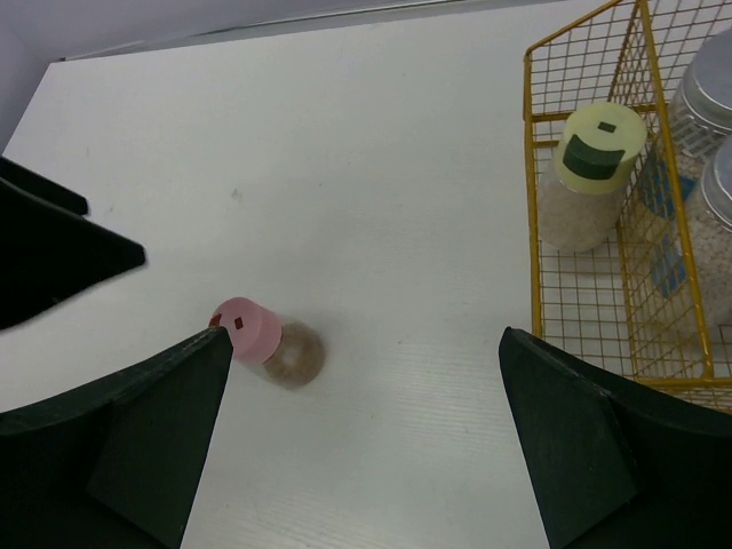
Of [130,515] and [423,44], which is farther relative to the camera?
[423,44]

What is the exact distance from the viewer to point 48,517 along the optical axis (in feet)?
0.223

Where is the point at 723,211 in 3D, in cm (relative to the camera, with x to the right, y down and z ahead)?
(16.2, -2.8, 20.0)

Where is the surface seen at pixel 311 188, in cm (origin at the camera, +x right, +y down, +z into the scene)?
(-5.6, -9.4, 50.2)

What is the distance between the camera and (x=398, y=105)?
51.0 cm

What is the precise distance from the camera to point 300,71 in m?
0.581

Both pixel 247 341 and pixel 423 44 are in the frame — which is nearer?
pixel 247 341

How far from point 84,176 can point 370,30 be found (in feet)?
1.458

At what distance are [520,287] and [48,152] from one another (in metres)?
0.711

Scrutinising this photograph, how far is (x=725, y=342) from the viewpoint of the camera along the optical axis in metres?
0.322

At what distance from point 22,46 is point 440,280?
33.71 inches

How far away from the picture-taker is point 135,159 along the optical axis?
613 mm

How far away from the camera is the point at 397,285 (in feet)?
1.397

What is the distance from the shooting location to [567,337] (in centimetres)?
36.3

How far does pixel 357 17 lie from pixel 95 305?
0.497m

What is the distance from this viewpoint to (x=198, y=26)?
27.58 inches

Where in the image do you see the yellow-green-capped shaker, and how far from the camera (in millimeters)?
(588,172), 268 millimeters

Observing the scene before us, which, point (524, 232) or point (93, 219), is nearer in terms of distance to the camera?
point (524, 232)
